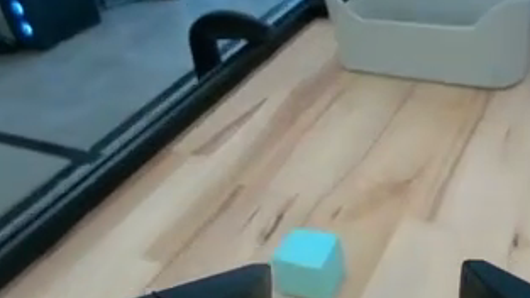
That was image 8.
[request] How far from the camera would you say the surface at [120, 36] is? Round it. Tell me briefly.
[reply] Somewhere near 323 cm.
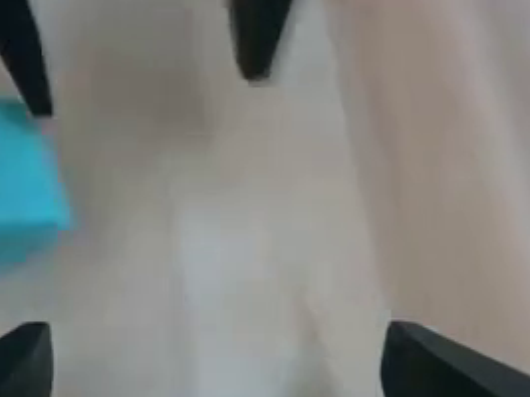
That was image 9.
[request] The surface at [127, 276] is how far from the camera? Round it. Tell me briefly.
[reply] It's 12 cm away.
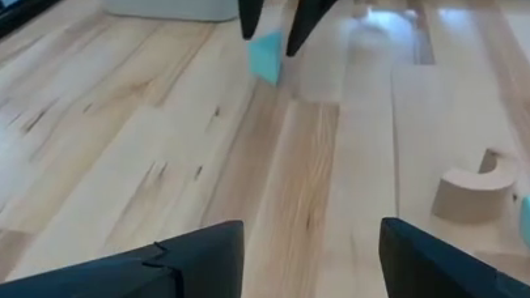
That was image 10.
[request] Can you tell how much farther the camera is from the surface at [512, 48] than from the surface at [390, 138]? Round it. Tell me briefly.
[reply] The surface at [512, 48] is farther by 11 cm.
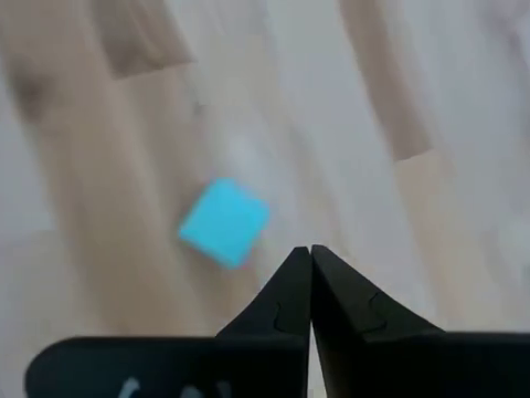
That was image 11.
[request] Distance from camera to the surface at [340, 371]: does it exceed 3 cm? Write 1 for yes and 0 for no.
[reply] 1
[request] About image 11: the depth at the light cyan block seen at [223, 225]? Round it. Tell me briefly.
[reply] It's about 17 cm away.
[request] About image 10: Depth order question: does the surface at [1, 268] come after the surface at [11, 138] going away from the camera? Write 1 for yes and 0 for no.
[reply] 0
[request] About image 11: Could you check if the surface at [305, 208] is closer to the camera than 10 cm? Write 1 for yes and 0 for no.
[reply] 0
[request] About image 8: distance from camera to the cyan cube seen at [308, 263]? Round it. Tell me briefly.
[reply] Its depth is about 30 cm.
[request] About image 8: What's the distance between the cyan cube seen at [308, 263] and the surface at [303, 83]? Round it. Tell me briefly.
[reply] Somewhere around 28 cm.
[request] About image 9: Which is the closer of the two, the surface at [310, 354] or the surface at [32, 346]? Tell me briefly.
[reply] Looks like the surface at [32, 346].
